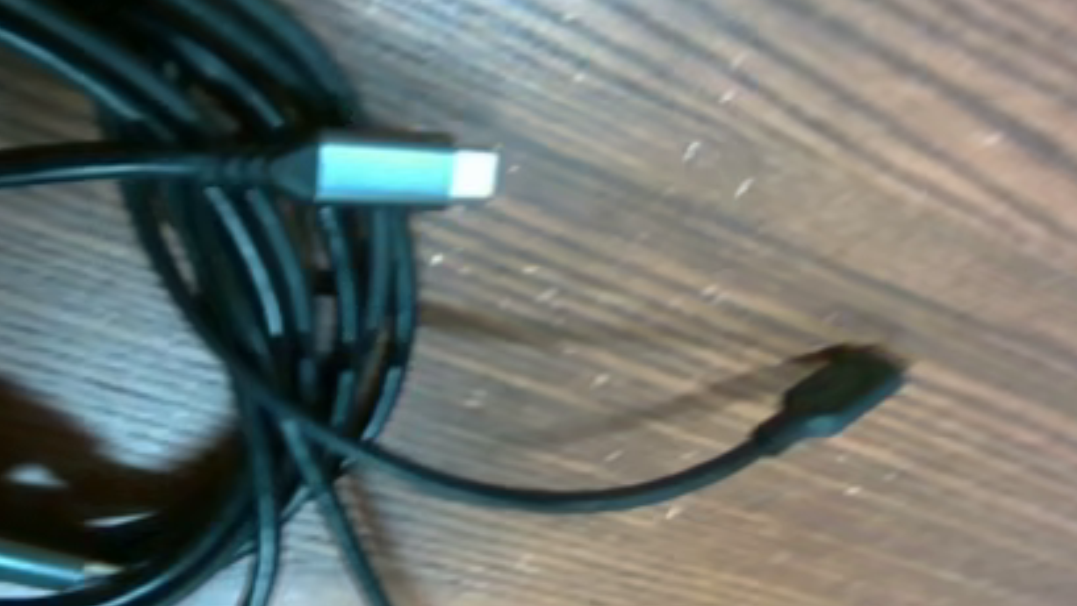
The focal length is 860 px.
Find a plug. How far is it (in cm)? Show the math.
Location: (857, 380)
Edges: (758, 444), (884, 353)
Size in the image = sqrt((884 - 758)^2 + (444 - 353)^2) = 155 px
Real size: about 3.1 cm
Depth = focal length * real size / size in the image = 860 * 3.1 / 155 = 17.2 cm
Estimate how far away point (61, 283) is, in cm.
13.9
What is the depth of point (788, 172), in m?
0.152
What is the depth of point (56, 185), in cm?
13.2
